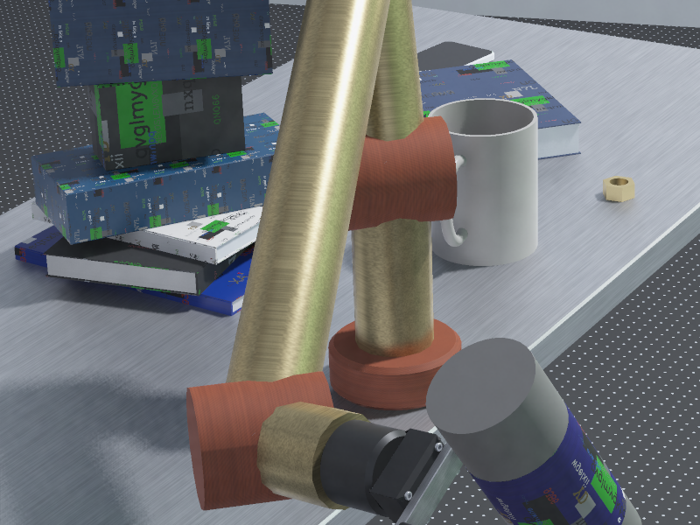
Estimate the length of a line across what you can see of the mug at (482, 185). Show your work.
True span ≈ 14.5 cm
Edges: (482, 98), (482, 265)
Apparent span = 265 - 98 = 167 px
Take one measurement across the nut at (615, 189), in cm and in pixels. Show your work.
True span ≈ 2.8 cm
Edges: (603, 189), (634, 189)
Apparent span = 634 - 603 = 31 px
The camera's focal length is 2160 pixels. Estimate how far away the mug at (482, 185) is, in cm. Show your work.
Distance from the camera = focal length × true span / apparent span = 2160 × 14.5 / 167 = 187.5 cm
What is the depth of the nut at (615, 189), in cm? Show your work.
Distance from the camera = focal length × true span / apparent span = 2160 × 2.8 / 31 = 195.1 cm
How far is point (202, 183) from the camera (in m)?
1.772
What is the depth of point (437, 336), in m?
1.597
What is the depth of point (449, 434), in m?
1.061
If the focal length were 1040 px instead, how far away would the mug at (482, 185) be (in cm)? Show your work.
Distance from the camera = focal length × true span / apparent span = 1040 × 14.5 / 167 = 90.3 cm
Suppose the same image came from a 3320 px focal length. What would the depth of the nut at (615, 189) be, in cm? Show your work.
Distance from the camera = focal length × true span / apparent span = 3320 × 2.8 / 31 = 299.9 cm
